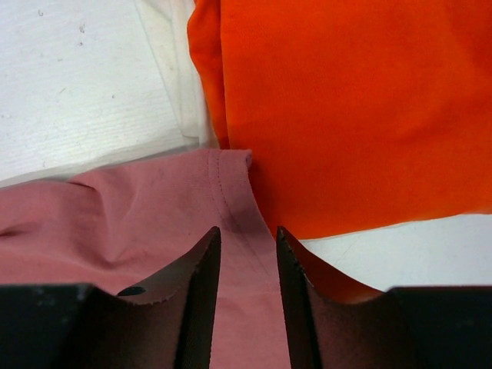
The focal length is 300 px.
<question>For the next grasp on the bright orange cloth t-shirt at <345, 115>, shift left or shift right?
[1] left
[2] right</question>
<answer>[2]</answer>
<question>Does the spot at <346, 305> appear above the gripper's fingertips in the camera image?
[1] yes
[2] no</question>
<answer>[2]</answer>
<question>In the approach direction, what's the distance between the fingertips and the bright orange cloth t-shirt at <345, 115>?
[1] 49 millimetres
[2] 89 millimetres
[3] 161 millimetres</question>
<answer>[1]</answer>
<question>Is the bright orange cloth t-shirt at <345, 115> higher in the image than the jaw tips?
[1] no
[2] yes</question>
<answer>[2]</answer>
